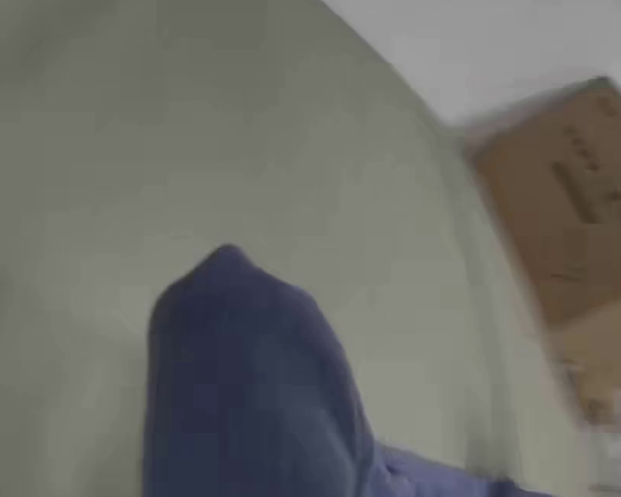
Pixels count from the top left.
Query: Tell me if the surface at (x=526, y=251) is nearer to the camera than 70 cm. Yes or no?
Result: no
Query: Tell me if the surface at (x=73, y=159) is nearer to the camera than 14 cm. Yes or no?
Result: no
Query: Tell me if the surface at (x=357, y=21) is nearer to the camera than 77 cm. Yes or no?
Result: no
